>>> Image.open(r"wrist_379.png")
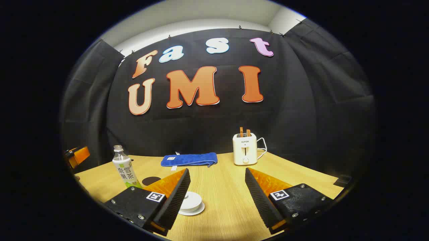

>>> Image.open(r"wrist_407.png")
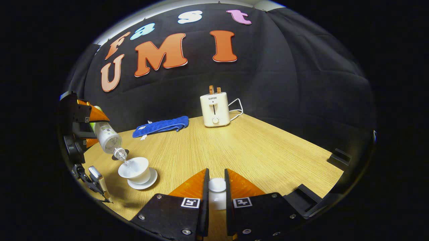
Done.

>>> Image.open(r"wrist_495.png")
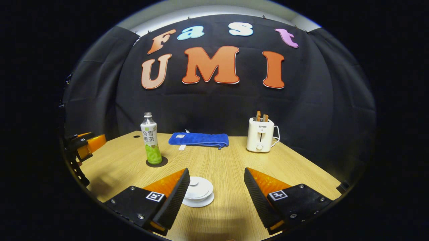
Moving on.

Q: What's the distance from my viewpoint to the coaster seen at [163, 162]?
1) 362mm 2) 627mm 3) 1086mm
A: 1) 362mm
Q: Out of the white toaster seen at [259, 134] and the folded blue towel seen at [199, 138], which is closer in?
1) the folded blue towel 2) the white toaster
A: 2) the white toaster
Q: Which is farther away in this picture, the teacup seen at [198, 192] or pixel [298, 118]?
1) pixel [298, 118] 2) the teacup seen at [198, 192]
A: 1) pixel [298, 118]
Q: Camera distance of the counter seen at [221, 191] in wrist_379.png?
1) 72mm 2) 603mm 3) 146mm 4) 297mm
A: 4) 297mm
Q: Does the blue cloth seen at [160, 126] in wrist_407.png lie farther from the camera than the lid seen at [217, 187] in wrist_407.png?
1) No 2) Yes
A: 2) Yes
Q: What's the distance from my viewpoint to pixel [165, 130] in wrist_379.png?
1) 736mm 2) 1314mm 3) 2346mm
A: 1) 736mm
